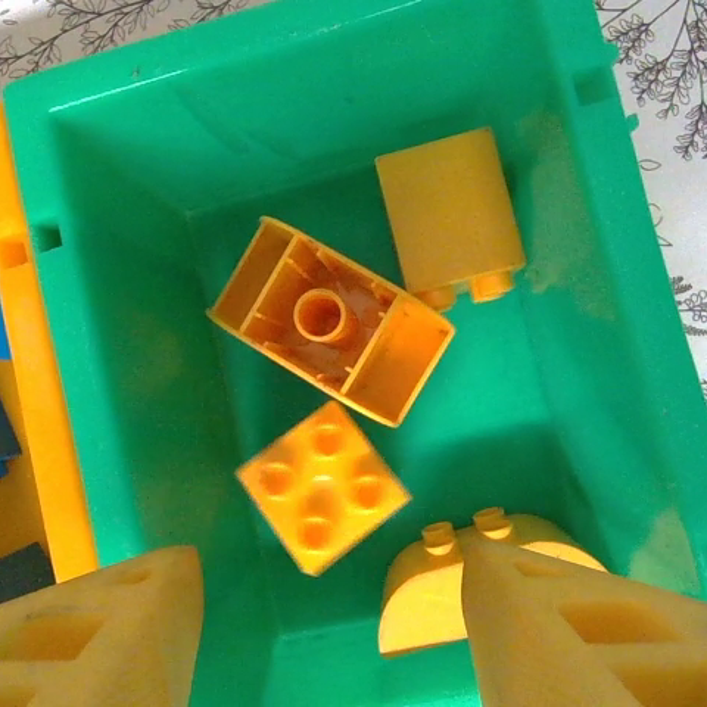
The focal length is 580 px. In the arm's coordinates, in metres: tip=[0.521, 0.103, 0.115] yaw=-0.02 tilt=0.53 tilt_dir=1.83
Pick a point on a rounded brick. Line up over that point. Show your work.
Rounded brick: pixel (432, 597)
Where the gripper would land: (362, 509)
Error right in the image ≈ 0.017 m
Error up in the image ≈ -0.025 m
Image right, in the arm's axes = (cos(yaw), sin(yaw)) = (cos(-0.02), sin(-0.02)) = (1.000, -0.020)
Image up, in the arm's axes = (-sin(yaw), cos(yaw)) = (0.020, 1.000)
Move = error right × image right + error up × image up = 0.017 × (1.000, -0.020) + (-0.025) × (0.020, 1.000) = (0.017, -0.025) m
New position = tip + move = (0.521, 0.103) + (0.017, -0.025) = (0.538, 0.078) m
Length of the move = √(0.017² + (-0.025)²) = 0.030 m
Already lined up (within 0.02 m)? 0.030 ≥ 0.02, so no
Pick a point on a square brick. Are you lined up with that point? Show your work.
Square brick: pixel (321, 508)
Where the gripper would land: (362, 509)
Error right in the image ≈ -0.010 m
Error up in the image ≈ 0.000 m
Image right, in the arm's axes = (cos(yaw), sin(yaw)) = (cos(-0.02), sin(-0.02)) = (1.000, -0.020)
Image up, in the arm's axes = (-sin(yaw), cos(yaw)) = (0.020, 1.000)
Move = error right × image right + error up × image up = -0.010 × (1.000, -0.020) + 0.000 × (0.020, 1.000) = (-0.010, 0.000) m
New position = tip + move = (0.521, 0.103) + (-0.010, 0.000) = (0.511, 0.103) m
Length of the move = √((-0.010)² + 0.000²) = 0.010 m
Lined up (within 0.02 m)? 0.010 < 0.02, so yes
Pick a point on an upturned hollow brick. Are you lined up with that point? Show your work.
Upturned hollow brick: pixel (333, 317)
Where the gripper would land: (362, 509)
Error right in the image ≈ -0.007 m
Error up in the image ≈ 0.049 m
Image right, in the arm's axes = (cos(yaw), sin(yaw)) = (cos(-0.02), sin(-0.02)) = (1.000, -0.020)
Image up, in the arm's axes = (-sin(yaw), cos(yaw)) = (0.020, 1.000)
Move = error right × image right + error up × image up = -0.007 × (1.000, -0.020) + 0.049 × (0.020, 1.000) = (-0.006, 0.049) m
New position = tip + move = (0.521, 0.103) + (-0.006, 0.049) = (0.515, 0.152) m
Length of the move = √((-0.006)² + 0.049²) = 0.049 m
Lined up (within 0.02 m)? 0.049 ≥ 0.02, so no
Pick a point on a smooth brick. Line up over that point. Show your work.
Smooth brick: pixel (447, 206)
Where the gripper would land: (362, 509)
Error right in the image ≈ 0.023 m
Error up in the image ≈ 0.077 m
Image right, in the arm's axes = (cos(yaw), sin(yaw)) = (cos(-0.02), sin(-0.02)) = (1.000, -0.020)
Image up, in the arm's axes = (-sin(yaw), cos(yaw)) = (0.020, 1.000)
Move = error right × image right + error up × image up = 0.023 × (1.000, -0.020) + 0.077 × (0.020, 1.000) = (0.025, 0.077) m
New position = tip + move = (0.521, 0.103) + (0.025, 0.077) = (0.546, 0.180) m
Length of the move = √(0.025² + 0.077²) = 0.081 m
Already lined up (within 0.02 m)? 0.081 ≥ 0.02, so no
